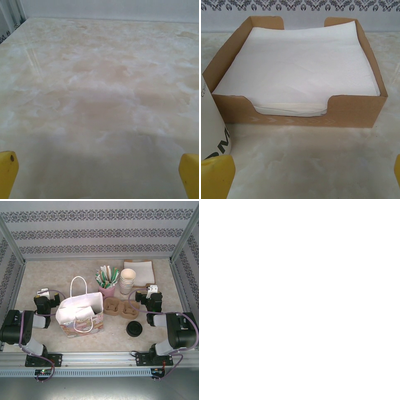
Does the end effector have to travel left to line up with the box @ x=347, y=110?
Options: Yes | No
No
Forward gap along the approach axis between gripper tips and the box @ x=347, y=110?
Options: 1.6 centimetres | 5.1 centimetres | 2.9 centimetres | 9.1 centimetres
9.1 centimetres
